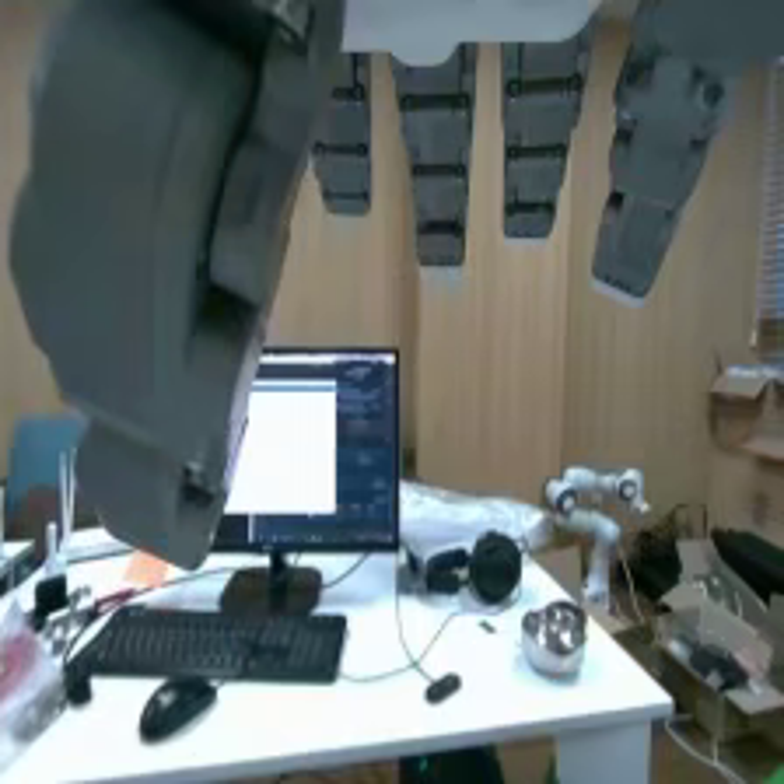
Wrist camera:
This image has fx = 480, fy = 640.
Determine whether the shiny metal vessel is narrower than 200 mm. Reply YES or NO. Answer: YES
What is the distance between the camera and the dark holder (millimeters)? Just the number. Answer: 937
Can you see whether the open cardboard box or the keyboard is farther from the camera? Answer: open cardboard box
